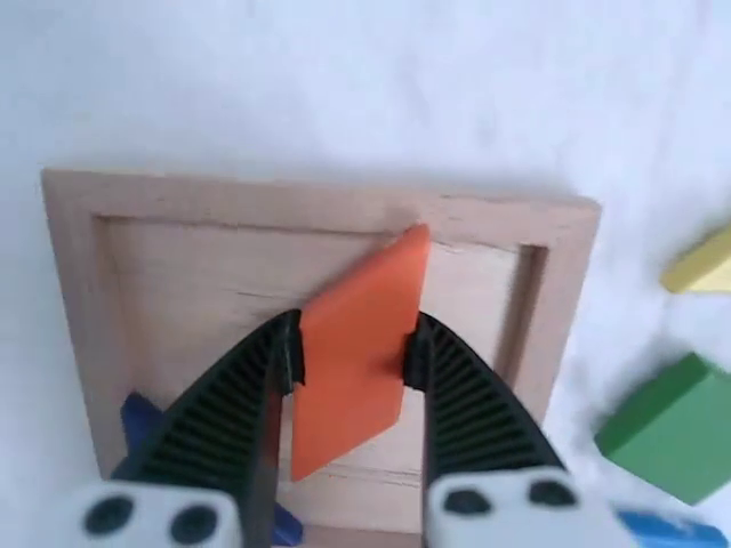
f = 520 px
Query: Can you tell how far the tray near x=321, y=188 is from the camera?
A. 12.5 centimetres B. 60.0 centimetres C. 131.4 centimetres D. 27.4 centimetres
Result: A
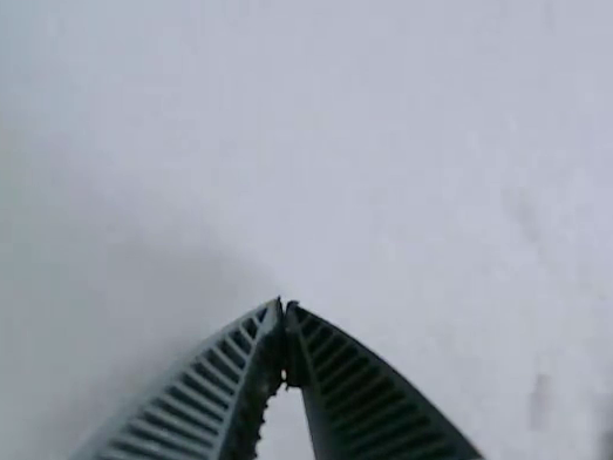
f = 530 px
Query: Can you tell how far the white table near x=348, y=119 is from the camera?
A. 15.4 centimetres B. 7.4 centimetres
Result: A
